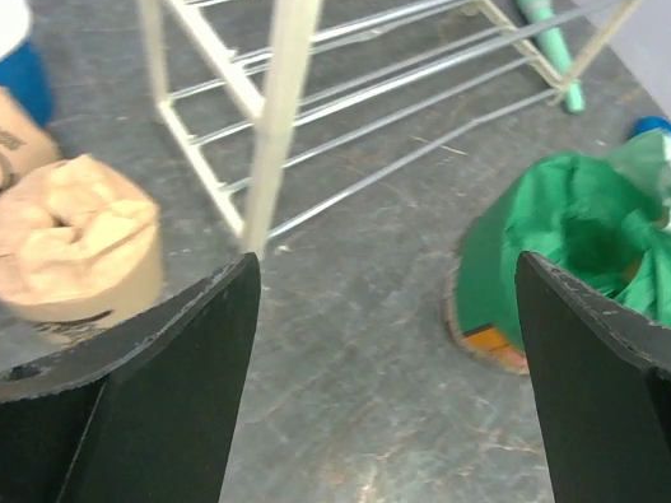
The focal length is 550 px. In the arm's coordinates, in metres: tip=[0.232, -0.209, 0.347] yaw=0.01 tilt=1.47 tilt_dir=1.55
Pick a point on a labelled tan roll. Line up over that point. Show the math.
Labelled tan roll: at (63, 248)
Going straight down, the gripper lands at: (269, 460)
Offset right in the image ~ -0.143 m
Offset up in the image ~ 0.088 m
Image right, in the arm's axes = (cos(yaw), sin(yaw)) = (cos(0.01), sin(0.01)) = (1.000, 0.010)
Image up, in the arm's axes = (-sin(yaw), cos(yaw)) = (-0.010, 1.000)
Move = offset right * image right + offset up * image up = -0.143 * (1.000, 0.010) + 0.088 * (-0.010, 1.000) = (-0.144, 0.087) m
Goal = tip + move = (0.232, -0.209) + (-0.144, 0.087) = (0.088, -0.122) m
Length of the move = sqrt((-0.144)**2 + 0.087**2) = 0.168 m
Lined up before the move (within 0.02 m)? 0.168 >= 0.02, so no
